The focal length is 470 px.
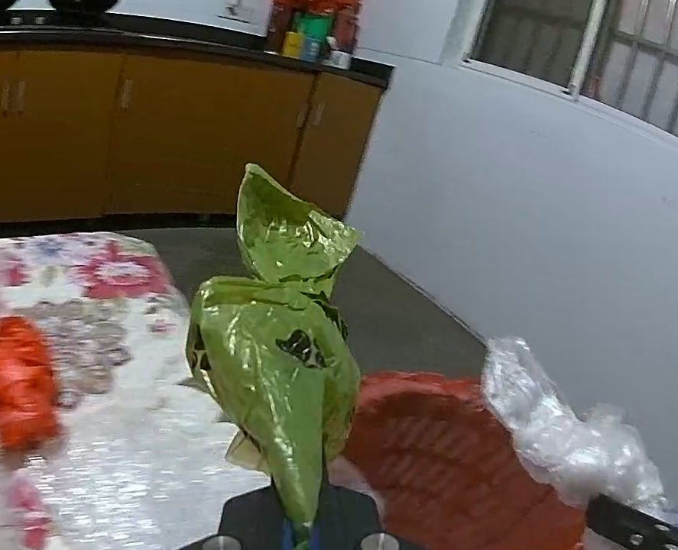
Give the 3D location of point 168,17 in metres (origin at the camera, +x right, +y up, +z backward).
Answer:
(-0.765, 1.257, -1.895)

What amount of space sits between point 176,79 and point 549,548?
68.85 inches

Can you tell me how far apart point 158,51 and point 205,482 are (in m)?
1.635

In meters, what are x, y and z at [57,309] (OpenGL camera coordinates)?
(-0.258, -0.025, -0.377)

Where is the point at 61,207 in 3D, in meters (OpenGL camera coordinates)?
(-1.015, 0.284, -1.519)

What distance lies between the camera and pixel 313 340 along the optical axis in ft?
0.377

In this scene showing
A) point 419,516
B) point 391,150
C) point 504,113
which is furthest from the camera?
point 391,150

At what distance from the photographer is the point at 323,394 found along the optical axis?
107 millimetres

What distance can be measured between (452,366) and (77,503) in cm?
143.1

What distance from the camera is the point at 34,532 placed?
0.190 meters

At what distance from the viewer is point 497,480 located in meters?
0.445

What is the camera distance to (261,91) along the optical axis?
70.38 inches

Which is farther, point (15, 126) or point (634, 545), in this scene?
point (15, 126)

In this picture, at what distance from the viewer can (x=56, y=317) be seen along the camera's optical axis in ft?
1.204

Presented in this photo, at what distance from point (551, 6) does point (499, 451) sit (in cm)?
194.3

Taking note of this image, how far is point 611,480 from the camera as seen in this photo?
0.185 m

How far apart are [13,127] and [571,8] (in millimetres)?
2160

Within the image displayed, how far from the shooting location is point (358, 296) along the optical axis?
1.788 metres

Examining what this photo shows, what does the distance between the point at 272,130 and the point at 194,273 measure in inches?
28.60

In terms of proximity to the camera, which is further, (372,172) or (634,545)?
(372,172)

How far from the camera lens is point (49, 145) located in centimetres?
138.7

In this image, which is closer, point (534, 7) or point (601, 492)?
point (601, 492)

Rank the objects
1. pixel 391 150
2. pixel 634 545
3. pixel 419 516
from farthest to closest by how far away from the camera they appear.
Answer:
1. pixel 391 150
2. pixel 419 516
3. pixel 634 545
